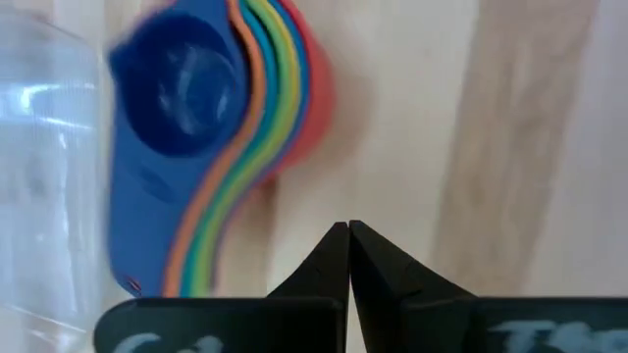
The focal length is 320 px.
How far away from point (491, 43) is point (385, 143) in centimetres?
6.5

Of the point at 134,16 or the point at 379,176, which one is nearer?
the point at 379,176

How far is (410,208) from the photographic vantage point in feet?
0.535

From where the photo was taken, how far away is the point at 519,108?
14.4cm

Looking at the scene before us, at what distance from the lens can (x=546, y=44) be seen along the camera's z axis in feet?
0.453

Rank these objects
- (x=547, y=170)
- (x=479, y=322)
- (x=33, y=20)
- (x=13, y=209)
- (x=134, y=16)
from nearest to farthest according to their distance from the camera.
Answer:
(x=479, y=322)
(x=547, y=170)
(x=134, y=16)
(x=33, y=20)
(x=13, y=209)

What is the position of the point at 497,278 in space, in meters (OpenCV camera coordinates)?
(0.089, 0.049, 0.156)

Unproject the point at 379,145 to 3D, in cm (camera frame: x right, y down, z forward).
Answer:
(3.2, -1.8, 16.3)

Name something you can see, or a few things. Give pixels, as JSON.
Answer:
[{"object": "dark blue cup", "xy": [182, 83]}, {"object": "flat handles", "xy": [212, 230]}]

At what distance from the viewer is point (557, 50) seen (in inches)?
5.40

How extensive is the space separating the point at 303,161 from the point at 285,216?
0.034m

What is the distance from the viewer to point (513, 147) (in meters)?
0.147

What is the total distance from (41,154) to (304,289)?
10.42 inches

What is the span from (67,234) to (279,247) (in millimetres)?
170

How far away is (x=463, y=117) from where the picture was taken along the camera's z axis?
0.151m

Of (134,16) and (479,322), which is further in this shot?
(134,16)

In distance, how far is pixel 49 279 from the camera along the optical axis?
0.805 feet

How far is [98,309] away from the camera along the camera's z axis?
0.235 m
